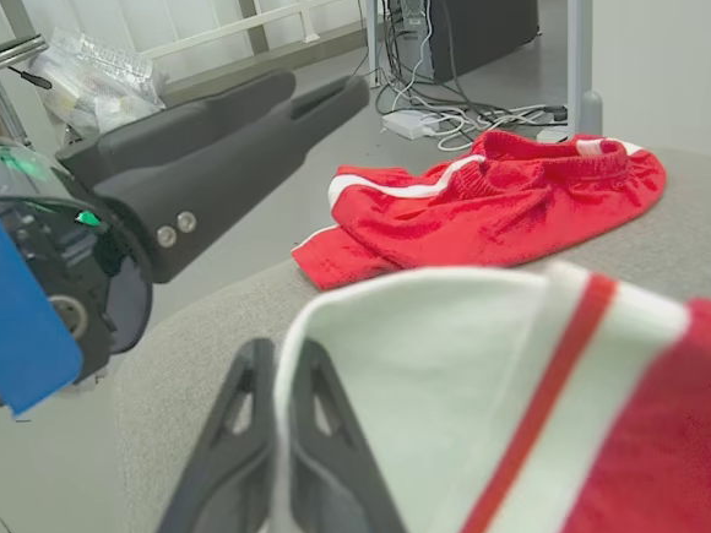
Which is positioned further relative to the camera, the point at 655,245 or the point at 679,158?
the point at 679,158

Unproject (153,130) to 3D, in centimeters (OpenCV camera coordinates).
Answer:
(-6.2, -4.2, 18.2)

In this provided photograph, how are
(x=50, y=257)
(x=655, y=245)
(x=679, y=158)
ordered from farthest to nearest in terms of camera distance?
(x=679, y=158) → (x=655, y=245) → (x=50, y=257)

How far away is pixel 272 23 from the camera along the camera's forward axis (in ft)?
9.445

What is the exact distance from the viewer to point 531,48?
2.265m

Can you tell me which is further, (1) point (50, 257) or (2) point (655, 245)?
(2) point (655, 245)

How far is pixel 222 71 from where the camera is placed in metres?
2.780

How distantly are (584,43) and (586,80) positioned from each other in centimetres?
5.4

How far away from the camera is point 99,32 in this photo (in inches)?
107.47

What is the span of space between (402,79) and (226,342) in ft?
6.075

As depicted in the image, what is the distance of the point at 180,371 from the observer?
1.214ft

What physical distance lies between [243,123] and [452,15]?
197.8 centimetres

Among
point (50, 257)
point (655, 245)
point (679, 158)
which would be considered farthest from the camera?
point (679, 158)

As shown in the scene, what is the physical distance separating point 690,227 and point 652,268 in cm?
5.9

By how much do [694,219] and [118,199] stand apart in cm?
36.9

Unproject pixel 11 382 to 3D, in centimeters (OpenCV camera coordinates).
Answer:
(-6.7, 2.2, 10.8)

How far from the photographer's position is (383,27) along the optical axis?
2094mm

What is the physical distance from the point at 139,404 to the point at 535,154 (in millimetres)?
368

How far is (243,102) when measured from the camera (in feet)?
0.626

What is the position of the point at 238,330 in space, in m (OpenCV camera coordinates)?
(-0.079, 0.042, 0.393)

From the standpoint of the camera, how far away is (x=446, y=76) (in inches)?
81.17

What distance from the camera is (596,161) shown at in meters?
0.427
